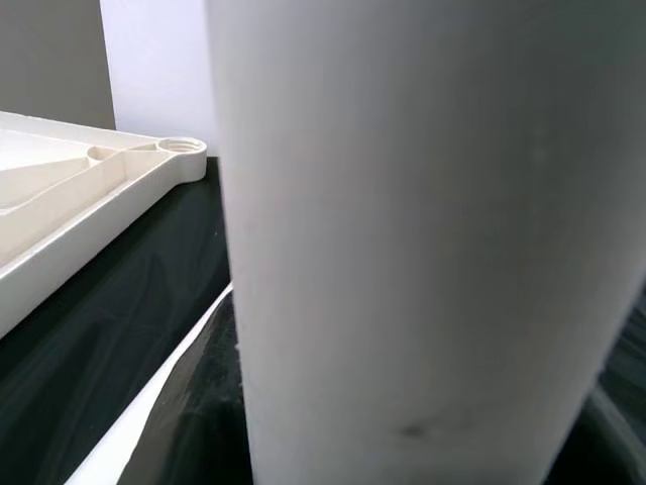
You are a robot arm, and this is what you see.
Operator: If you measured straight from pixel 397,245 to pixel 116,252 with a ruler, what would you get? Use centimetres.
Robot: The actual distance between pixel 397,245 and pixel 116,252 is close to 37.1cm.
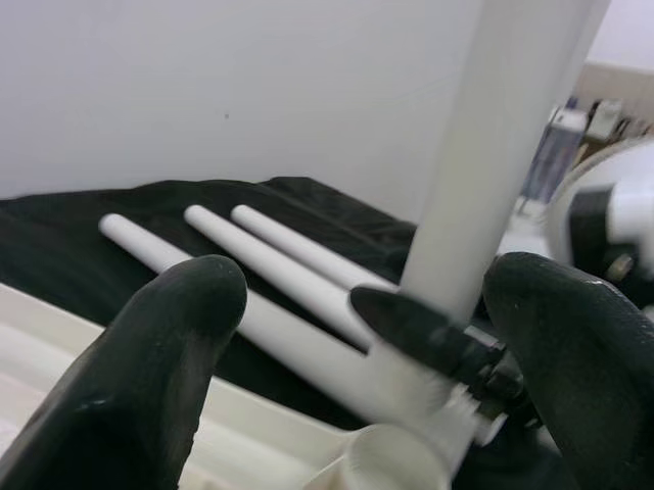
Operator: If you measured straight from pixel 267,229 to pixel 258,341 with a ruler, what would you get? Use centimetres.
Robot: The actual distance between pixel 267,229 and pixel 258,341 is close to 21.8cm.
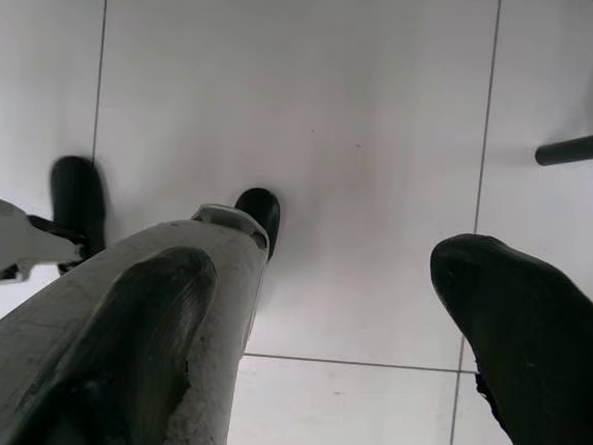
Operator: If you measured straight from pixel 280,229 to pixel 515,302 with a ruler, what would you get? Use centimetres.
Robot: The actual distance between pixel 280,229 and pixel 515,302 is close to 51.6cm.
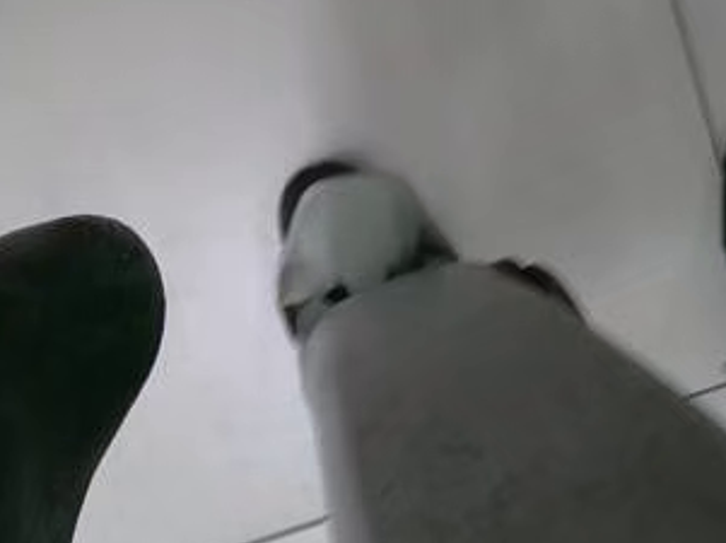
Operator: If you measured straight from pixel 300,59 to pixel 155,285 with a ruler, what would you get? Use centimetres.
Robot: The actual distance between pixel 300,59 and pixel 155,285 is close to 52.0cm.
